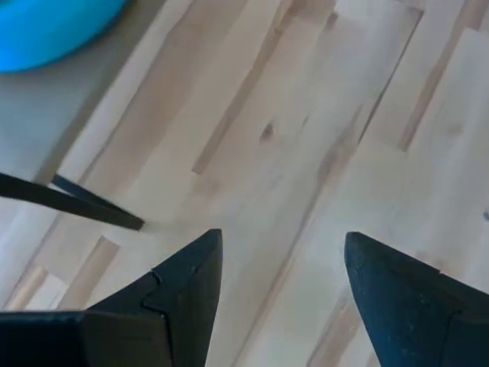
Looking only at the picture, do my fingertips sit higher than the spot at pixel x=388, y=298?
yes
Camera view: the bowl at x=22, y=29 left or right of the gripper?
left
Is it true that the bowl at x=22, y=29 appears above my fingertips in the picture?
yes
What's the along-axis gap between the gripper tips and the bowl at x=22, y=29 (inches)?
2.4 inches
